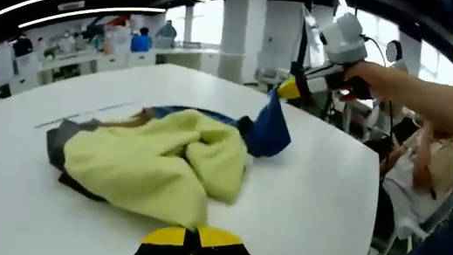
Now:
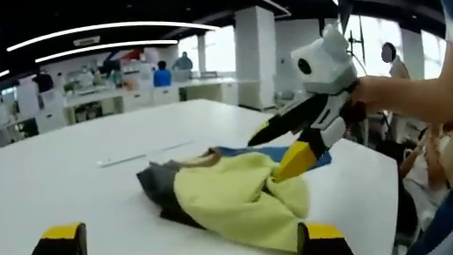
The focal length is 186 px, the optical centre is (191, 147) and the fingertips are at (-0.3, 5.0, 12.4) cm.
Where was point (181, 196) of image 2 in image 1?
[71, 157]
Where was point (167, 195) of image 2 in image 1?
[57, 155]
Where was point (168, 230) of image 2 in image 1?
[60, 197]
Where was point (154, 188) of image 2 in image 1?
[51, 148]
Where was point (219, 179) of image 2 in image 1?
[131, 140]
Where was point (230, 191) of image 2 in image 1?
[132, 155]
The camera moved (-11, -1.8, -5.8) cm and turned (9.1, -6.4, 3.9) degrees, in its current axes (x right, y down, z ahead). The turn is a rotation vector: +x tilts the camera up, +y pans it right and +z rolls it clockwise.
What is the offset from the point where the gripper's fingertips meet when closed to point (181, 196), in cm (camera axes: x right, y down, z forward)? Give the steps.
In image 1: (71, 157)
Lens distortion: too large to triangulate
Depth ≈ 25.1 cm
Right of the camera ≈ -1.3 cm
Down from the camera ≈ 6.8 cm
Offset = (right, down, depth) - fingertips = (-1.3, 6.8, 25.1) - (-0.3, 5.0, 12.4) = (-1.0, 1.8, 12.7) cm
Between the fingers? no
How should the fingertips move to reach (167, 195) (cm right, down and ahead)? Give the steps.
In image 1: (57, 155)
Lens distortion: too large to triangulate
Depth ≈ 26.1 cm
Right of the camera ≈ -3.5 cm
Down from the camera ≈ 7.0 cm
Offset = (right, down, depth) - fingertips = (-3.5, 7.0, 26.1) - (-0.3, 5.0, 12.4) = (-3.2, 2.0, 13.7) cm
Between the fingers? no
